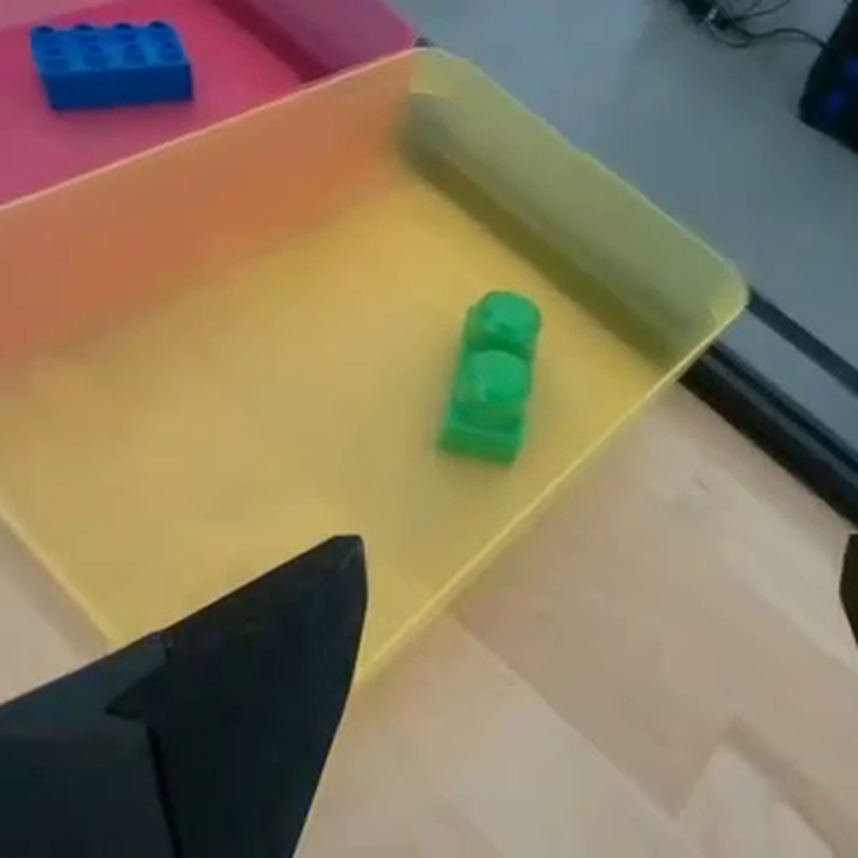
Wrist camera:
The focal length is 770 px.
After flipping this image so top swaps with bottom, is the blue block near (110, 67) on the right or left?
left
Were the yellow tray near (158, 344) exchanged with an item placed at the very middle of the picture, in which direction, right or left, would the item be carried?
left
